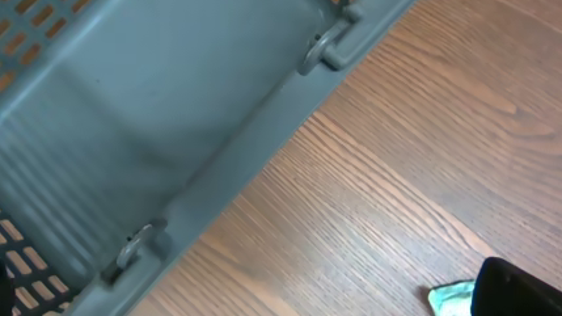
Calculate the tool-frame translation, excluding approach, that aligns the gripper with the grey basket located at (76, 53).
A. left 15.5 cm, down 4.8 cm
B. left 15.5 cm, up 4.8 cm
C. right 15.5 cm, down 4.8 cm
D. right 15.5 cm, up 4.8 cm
A
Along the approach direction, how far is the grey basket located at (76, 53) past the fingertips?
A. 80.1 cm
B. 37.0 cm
B
